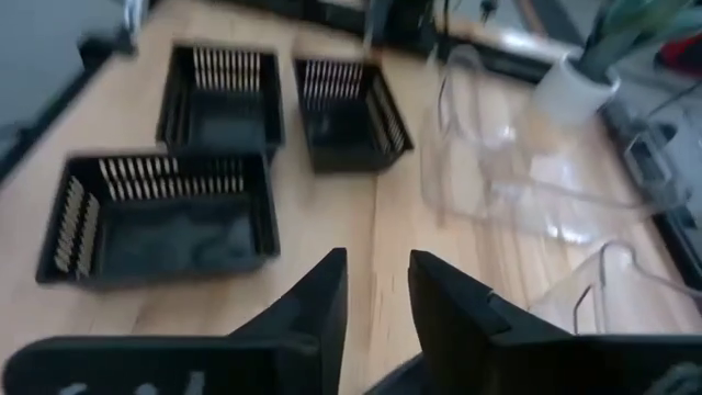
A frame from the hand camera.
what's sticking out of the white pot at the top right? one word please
plant
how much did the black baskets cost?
i can't tell the price of the baskets from a photo.
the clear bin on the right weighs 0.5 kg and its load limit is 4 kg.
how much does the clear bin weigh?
0.5 kg
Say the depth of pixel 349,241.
approx. 13.8 in
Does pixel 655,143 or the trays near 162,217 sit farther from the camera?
pixel 655,143
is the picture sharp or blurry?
pretty blurry
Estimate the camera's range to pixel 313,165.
approx. 14.9 in
